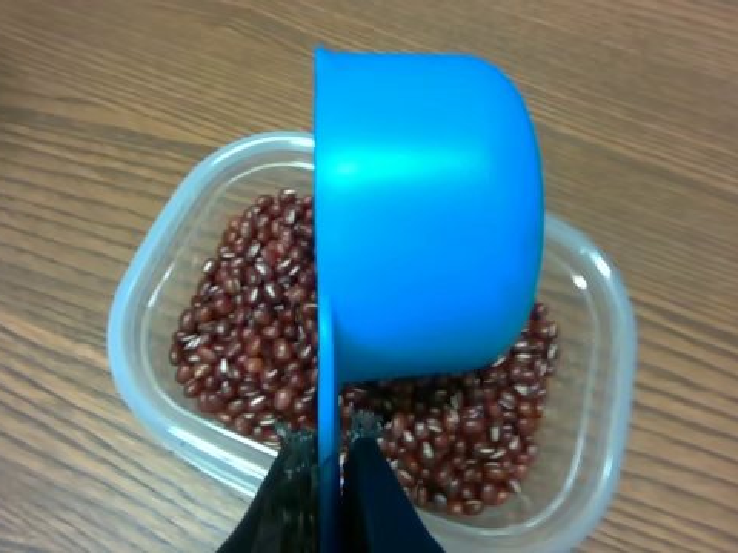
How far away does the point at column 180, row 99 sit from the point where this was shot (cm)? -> 27.1 centimeters
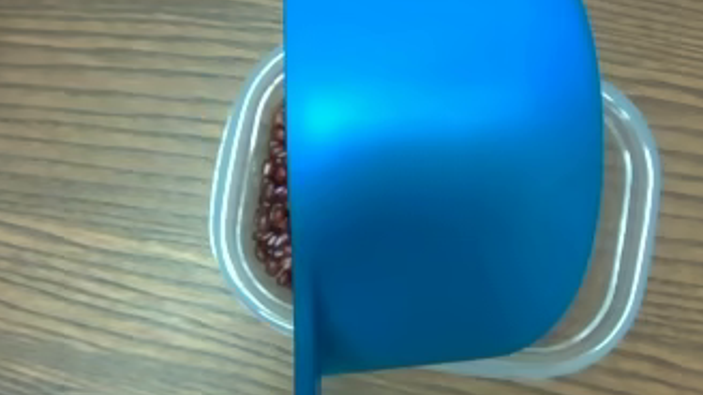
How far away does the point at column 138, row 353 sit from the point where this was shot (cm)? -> 31.6 centimeters
